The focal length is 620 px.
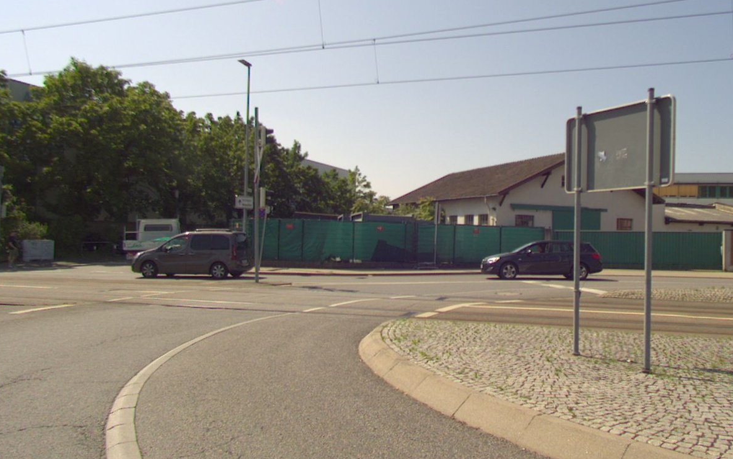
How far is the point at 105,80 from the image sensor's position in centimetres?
3953

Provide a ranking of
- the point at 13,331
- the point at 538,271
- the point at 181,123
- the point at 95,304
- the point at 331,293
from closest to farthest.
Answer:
the point at 13,331 → the point at 95,304 → the point at 331,293 → the point at 538,271 → the point at 181,123

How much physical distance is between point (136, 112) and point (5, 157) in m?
7.12

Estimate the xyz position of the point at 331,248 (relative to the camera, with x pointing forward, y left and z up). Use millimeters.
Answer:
(28079, 1513, -826)

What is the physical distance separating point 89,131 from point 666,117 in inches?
1426

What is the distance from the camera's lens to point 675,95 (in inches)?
224

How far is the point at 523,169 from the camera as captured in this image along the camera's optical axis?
45930mm

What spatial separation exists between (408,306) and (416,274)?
42.6 feet

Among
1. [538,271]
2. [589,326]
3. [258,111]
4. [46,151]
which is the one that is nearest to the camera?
[589,326]

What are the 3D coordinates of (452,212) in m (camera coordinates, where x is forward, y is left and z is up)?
(46.21, -6.52, 1.27)

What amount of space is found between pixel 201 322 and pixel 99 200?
94.3 ft

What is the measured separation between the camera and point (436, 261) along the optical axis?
29.0 metres

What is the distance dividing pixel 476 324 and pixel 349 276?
49.1 ft

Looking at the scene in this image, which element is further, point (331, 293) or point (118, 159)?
point (118, 159)

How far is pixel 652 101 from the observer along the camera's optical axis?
595cm

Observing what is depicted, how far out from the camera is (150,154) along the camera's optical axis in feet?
129

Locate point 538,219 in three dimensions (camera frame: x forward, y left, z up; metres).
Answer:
(40.75, -11.61, 0.65)

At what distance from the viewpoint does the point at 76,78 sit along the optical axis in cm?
3889

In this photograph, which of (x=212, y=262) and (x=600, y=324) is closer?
(x=600, y=324)

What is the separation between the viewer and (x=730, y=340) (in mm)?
9587

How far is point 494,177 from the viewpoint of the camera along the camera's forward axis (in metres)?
48.5

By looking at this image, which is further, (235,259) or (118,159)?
(118,159)

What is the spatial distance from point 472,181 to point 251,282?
1242 inches
